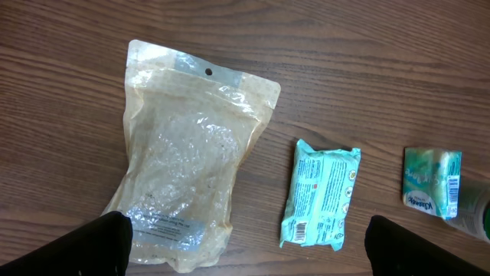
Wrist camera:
| measured fingertip distance to the teal wipes pack at [325, 168] | 20.1cm |
